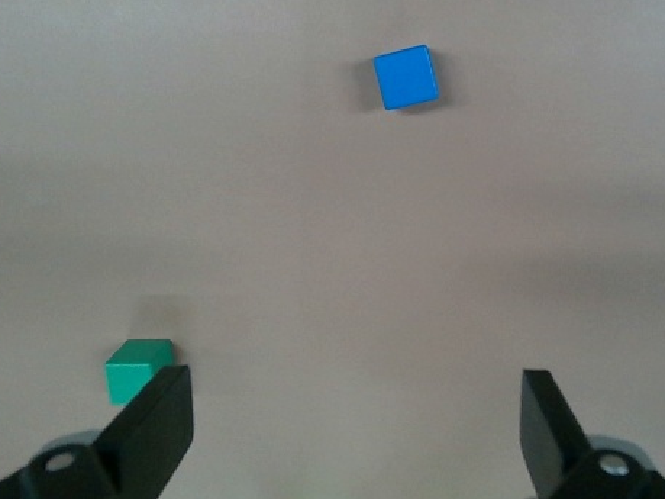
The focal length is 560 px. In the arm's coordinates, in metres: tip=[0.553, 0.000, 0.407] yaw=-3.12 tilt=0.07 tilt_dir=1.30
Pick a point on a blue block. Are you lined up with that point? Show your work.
Blue block: pixel (406, 79)
Going straight down, the gripper lands at: (392, 161)
Error right in the picture ≈ 0.015 m
Error up in the picture ≈ 0.084 m
Picture right, in the arm's axes = (cos(yaw), sin(yaw)) = (cos(-3.12), sin(-3.12)) = (-1.000, -0.022)
Picture up, in the arm's axes = (-sin(yaw), cos(yaw)) = (0.022, -1.000)
Move = error right · picture right + error up · picture up = 0.015 · (-1.000, -0.022) + 0.084 · (0.022, -1.000) = (-0.013, -0.084) m
Target = tip + move = (0.553, 0.000) + (-0.013, -0.084) = (0.540, -0.084) m
Length of the move = √((-0.013)² + (-0.084)²) = 0.085 m
Lined up (within 0.02 m)? 0.085 ≥ 0.02, so no
